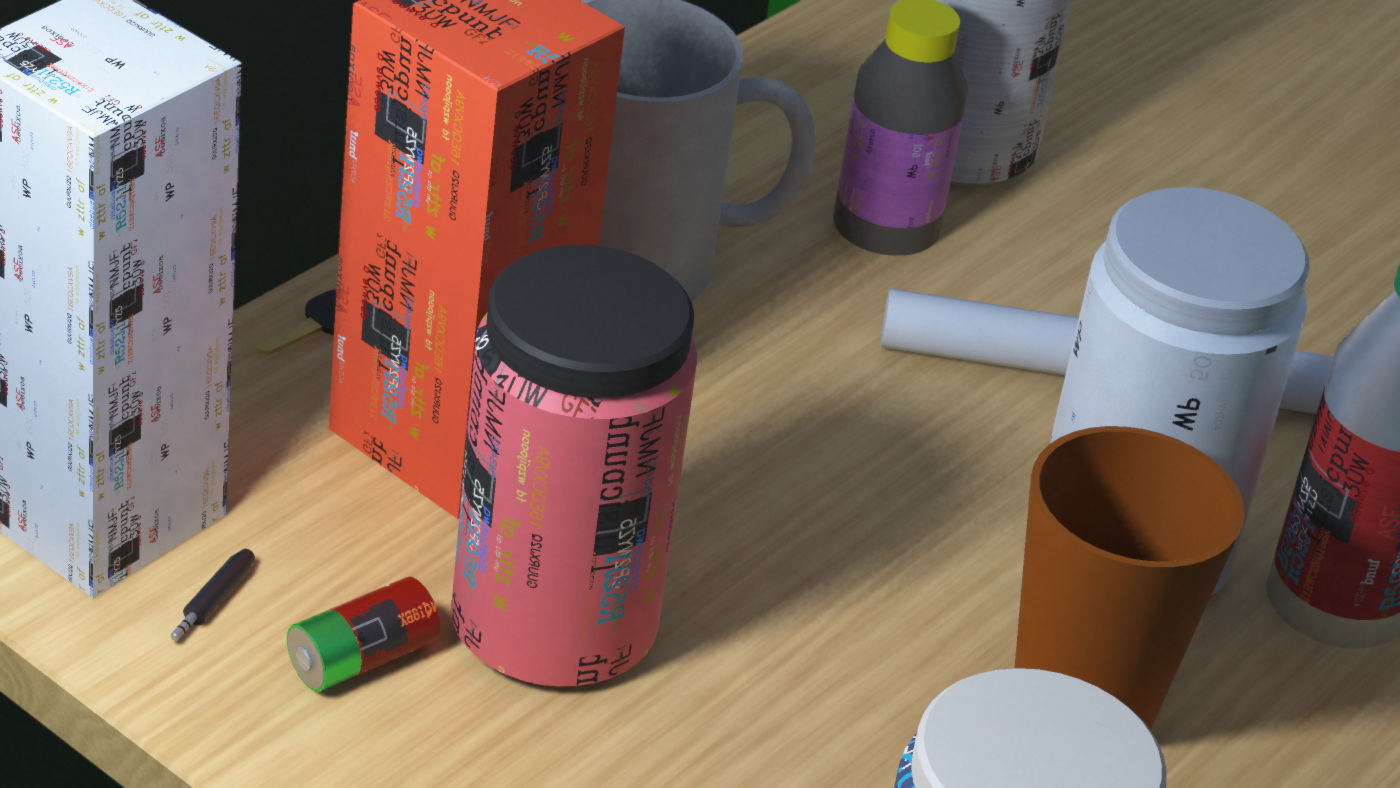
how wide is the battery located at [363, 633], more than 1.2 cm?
Yes
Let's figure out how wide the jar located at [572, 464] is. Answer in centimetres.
Approximately 7.6 cm.
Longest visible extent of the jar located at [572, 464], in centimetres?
I'd guess 16.3 cm.
